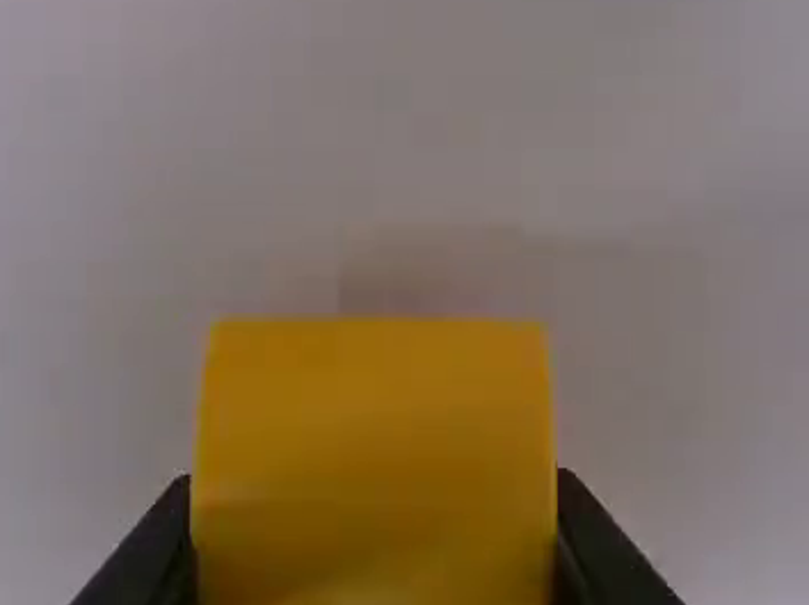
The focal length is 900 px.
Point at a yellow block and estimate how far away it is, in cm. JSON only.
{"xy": [378, 476], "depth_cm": 7.8}
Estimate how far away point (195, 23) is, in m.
0.09
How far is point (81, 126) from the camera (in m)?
0.10
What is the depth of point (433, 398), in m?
0.08
